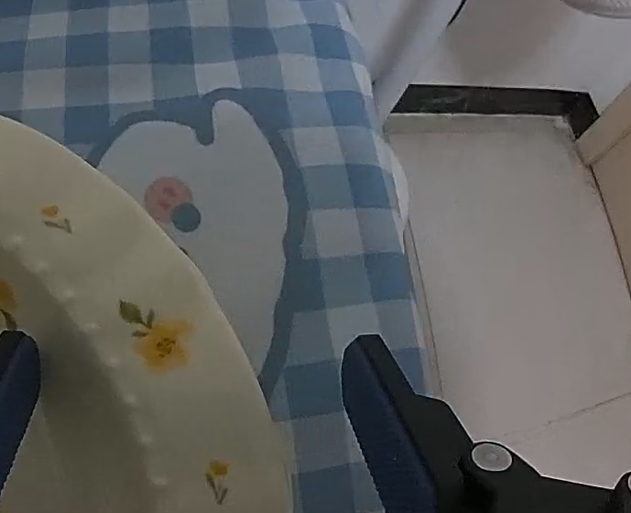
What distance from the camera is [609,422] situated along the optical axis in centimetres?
98.9

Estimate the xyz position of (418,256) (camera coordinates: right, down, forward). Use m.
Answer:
(0.187, 0.003, 1.007)

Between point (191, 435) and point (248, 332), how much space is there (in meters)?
0.051

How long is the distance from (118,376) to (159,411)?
0.011 meters

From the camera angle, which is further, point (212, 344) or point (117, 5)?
point (117, 5)

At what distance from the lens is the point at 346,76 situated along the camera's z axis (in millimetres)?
190

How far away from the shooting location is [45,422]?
0.366ft

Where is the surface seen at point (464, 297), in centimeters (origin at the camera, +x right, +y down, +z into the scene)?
(27.3, 7.6, 100.2)

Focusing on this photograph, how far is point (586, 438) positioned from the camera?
0.970m

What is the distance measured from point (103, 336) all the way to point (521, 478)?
8.1cm

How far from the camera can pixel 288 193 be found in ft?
0.550

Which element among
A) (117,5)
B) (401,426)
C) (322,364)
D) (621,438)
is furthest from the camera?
(621,438)

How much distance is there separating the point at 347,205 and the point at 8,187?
0.099 meters

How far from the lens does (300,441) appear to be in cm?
14.5

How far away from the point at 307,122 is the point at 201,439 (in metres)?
0.110

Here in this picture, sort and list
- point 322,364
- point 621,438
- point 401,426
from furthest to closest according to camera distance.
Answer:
1. point 621,438
2. point 322,364
3. point 401,426

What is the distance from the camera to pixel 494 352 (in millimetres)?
982

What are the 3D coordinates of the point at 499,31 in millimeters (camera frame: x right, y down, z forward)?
(337, -376, 897)

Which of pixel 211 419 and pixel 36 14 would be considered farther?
pixel 36 14

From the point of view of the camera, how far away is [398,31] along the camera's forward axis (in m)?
0.847

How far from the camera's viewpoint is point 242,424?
105 millimetres
